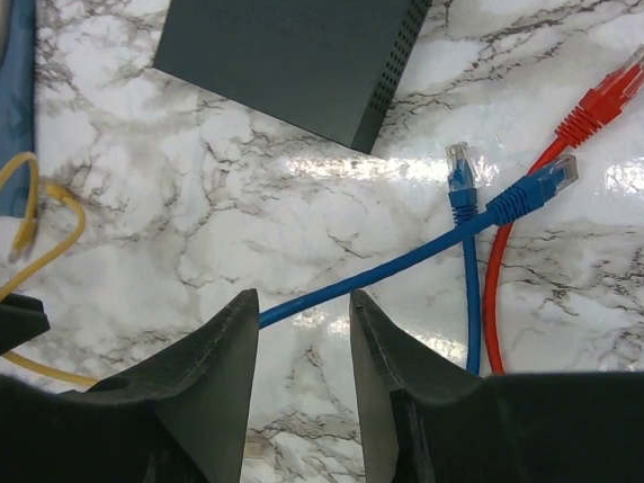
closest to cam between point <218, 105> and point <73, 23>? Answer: point <218, 105>
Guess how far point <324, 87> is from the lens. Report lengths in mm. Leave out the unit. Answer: 224
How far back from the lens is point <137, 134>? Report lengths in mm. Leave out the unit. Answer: 331
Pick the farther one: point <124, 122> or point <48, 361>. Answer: point <48, 361>
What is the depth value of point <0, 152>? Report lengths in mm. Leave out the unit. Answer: 409
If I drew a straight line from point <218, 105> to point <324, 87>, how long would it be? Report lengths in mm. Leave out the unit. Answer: 98
